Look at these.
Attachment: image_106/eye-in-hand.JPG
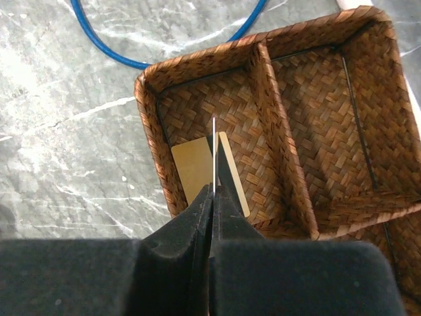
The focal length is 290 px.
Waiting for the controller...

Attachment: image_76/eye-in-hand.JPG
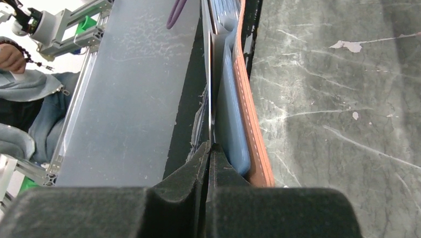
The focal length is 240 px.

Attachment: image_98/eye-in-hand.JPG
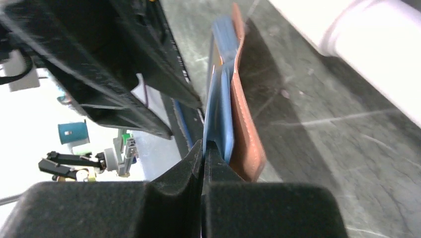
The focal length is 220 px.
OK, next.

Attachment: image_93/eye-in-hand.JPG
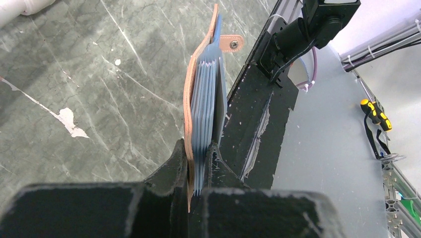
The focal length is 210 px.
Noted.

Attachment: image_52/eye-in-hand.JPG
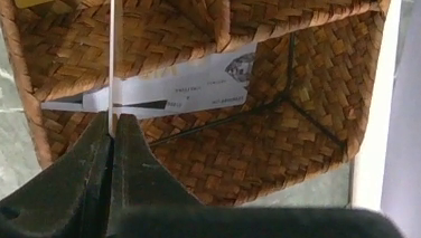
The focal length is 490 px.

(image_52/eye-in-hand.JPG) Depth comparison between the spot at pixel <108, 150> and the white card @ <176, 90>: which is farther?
the white card @ <176, 90>
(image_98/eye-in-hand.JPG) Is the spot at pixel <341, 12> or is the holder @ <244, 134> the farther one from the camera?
the holder @ <244, 134>
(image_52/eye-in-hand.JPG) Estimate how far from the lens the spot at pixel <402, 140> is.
454 mm
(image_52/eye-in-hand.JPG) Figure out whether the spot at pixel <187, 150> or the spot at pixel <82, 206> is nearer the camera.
the spot at pixel <82, 206>
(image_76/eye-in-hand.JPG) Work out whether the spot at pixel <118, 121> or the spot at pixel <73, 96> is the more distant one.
the spot at pixel <73, 96>
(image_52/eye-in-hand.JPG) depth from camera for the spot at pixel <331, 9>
255 mm
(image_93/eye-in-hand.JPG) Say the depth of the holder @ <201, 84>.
126 mm
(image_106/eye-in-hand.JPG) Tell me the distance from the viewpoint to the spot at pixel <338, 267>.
31 mm
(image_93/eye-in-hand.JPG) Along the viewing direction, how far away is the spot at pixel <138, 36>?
261 mm
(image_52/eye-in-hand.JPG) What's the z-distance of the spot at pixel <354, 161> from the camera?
456 mm
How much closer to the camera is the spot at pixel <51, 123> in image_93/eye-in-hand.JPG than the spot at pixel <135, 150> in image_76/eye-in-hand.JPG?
251 mm
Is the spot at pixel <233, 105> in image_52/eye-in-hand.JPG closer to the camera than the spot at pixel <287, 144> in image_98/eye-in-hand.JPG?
nope
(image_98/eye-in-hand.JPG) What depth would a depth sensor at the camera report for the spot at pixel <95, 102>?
173 mm
